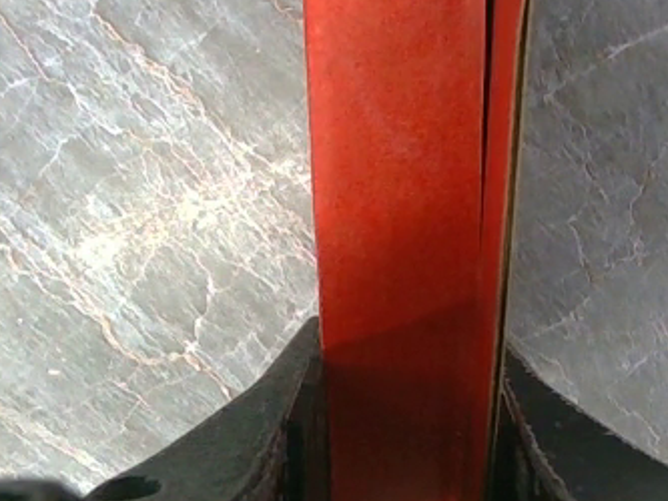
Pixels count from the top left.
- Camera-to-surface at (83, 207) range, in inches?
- 7.8 in
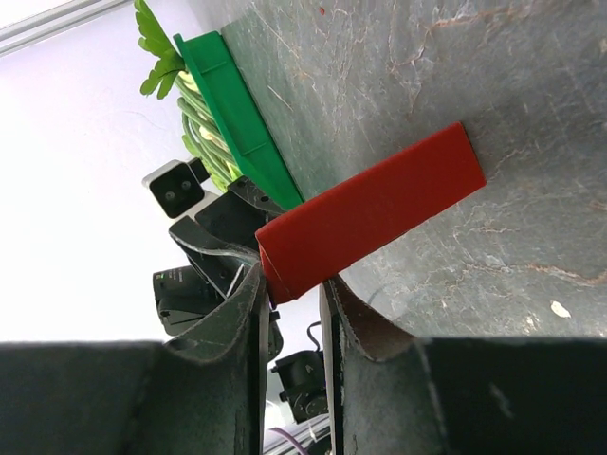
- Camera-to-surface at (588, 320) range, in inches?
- 4.6 in
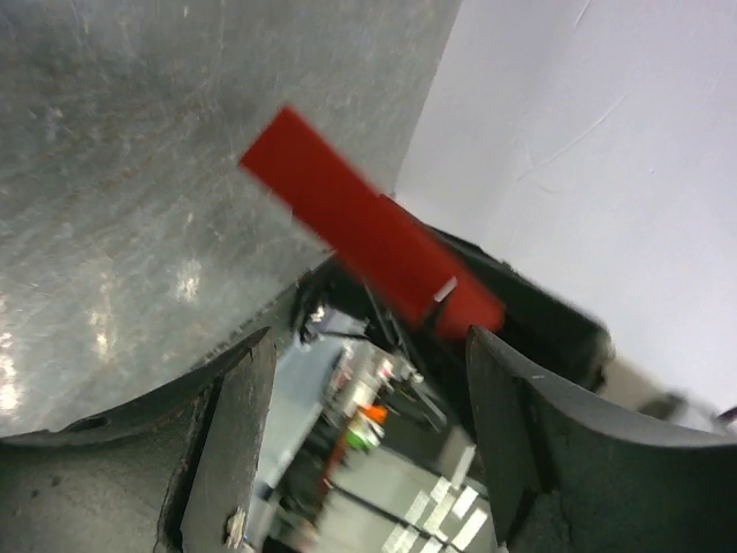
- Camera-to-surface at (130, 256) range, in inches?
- 7.9 in
